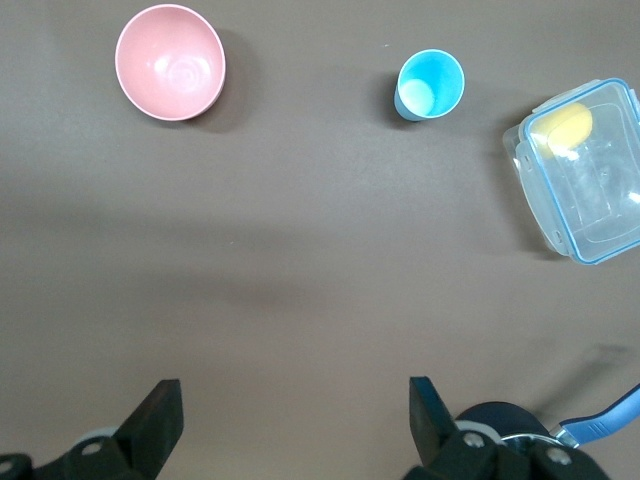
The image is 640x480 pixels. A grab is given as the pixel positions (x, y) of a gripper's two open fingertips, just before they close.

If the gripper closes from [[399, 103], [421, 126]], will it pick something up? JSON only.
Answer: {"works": false, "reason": "finger_hits_object"}

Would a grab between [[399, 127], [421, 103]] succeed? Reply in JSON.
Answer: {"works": true}

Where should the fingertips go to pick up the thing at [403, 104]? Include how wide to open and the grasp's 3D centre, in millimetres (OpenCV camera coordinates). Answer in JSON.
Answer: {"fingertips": [[396, 116], [412, 101]], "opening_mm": 27, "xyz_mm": [103, -166, 486]}

